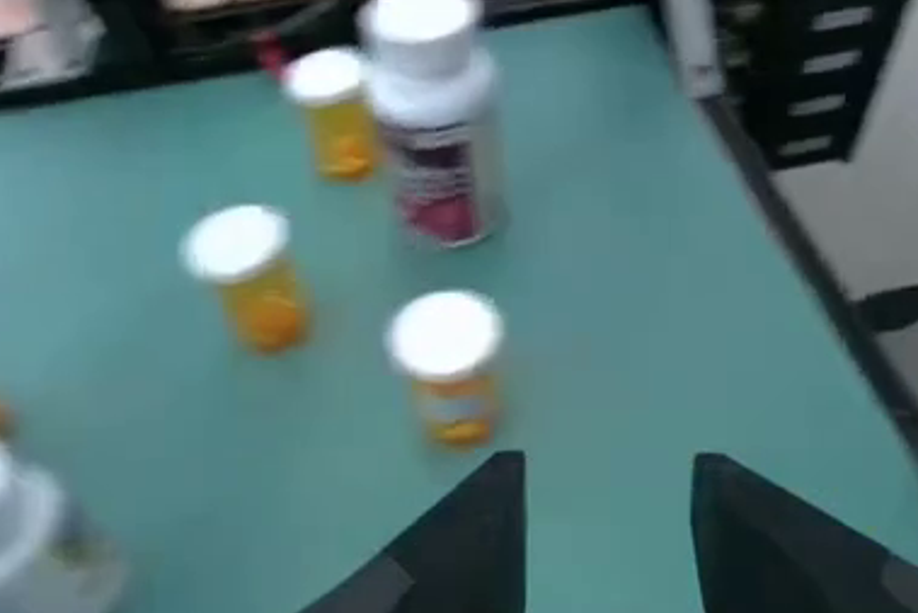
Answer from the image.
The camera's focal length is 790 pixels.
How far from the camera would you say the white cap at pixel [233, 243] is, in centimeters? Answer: 36 centimeters
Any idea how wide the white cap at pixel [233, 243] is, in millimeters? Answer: 47 millimeters
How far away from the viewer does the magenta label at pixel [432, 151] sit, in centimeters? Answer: 38 centimeters
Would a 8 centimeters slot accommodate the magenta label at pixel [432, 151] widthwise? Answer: yes
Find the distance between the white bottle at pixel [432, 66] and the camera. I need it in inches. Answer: 14 inches
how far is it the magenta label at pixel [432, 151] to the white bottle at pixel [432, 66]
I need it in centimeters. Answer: 4 centimeters
